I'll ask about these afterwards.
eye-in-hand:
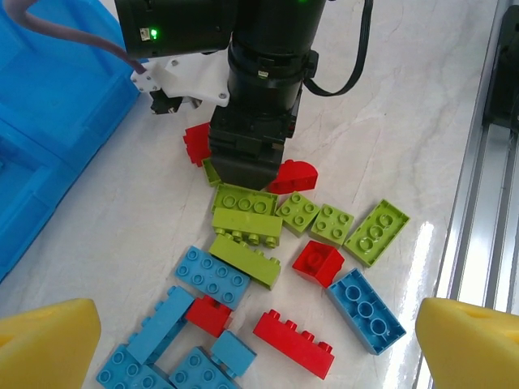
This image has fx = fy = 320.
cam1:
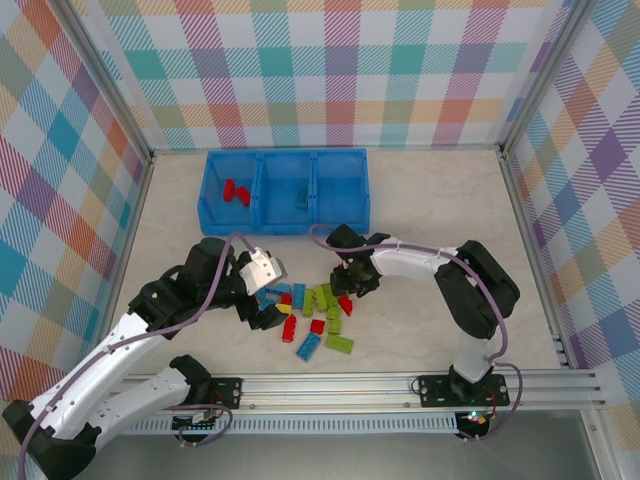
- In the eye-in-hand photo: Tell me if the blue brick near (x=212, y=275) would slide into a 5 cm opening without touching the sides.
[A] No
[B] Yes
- B
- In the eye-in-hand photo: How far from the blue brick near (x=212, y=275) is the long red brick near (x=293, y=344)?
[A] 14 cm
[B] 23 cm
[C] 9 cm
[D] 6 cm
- C
